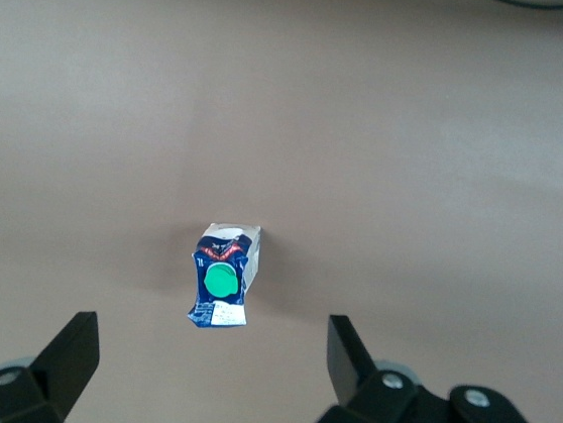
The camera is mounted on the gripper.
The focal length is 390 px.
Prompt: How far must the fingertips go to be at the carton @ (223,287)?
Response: 23.1 cm

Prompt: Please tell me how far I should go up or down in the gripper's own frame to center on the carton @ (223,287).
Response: 7.1 cm down

